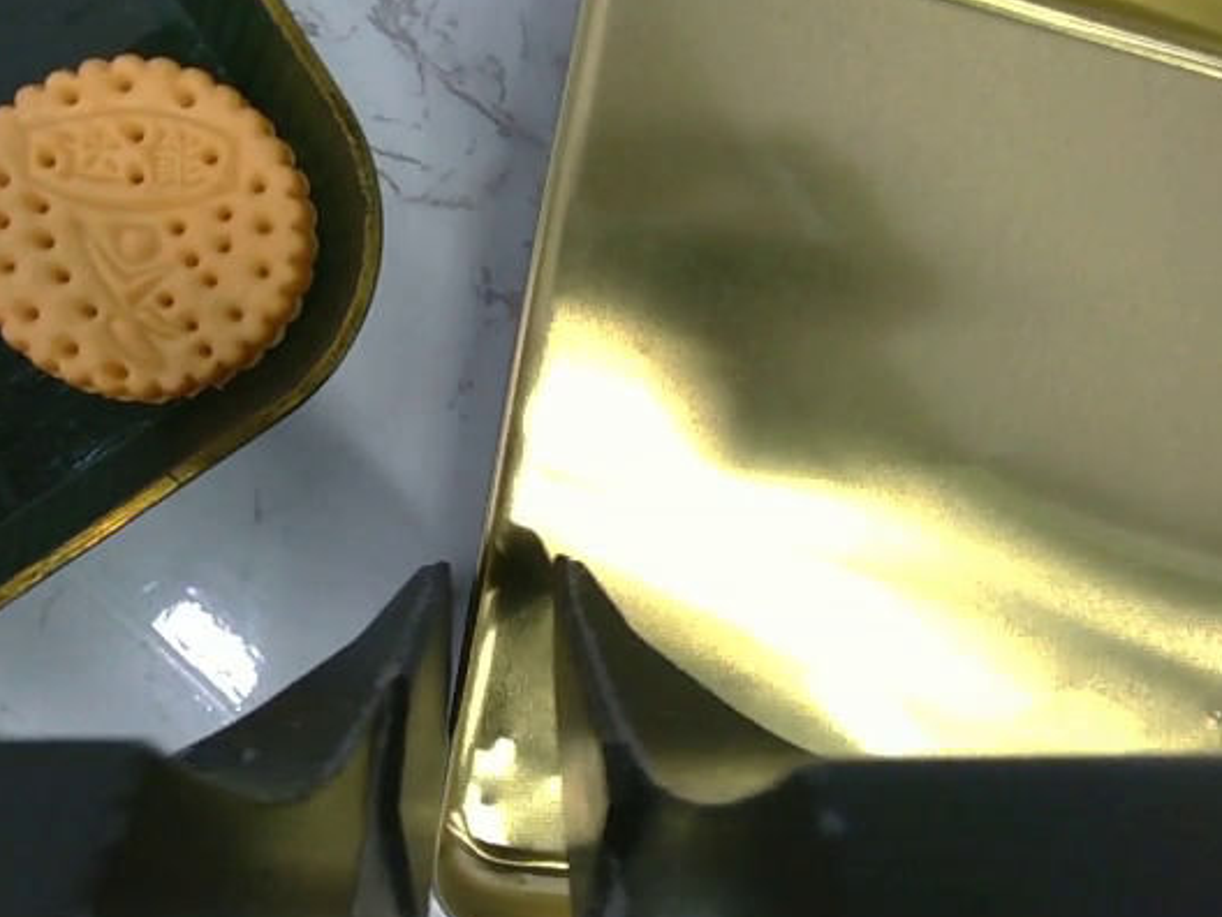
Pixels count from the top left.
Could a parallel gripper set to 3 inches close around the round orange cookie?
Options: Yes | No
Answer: Yes
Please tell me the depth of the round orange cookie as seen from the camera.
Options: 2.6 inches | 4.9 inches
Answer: 4.9 inches
